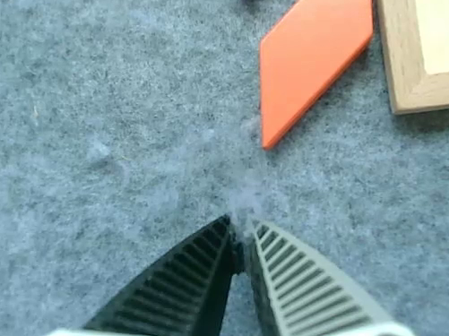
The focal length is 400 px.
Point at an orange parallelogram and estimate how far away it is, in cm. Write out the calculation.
Pixel: (315, 40)
Endpoints: (283, 17), (343, 71)
Size in the image = √((343 − 283)² + (71 − 17)²) = 81 px
Physical size ≈ 2.6 cm
Depth = focal length × physical size / size in the image = 400 × 2.6 / 81 = 12.8 cm
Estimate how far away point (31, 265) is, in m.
0.145
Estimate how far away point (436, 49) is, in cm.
12.7
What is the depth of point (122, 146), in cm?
14.3
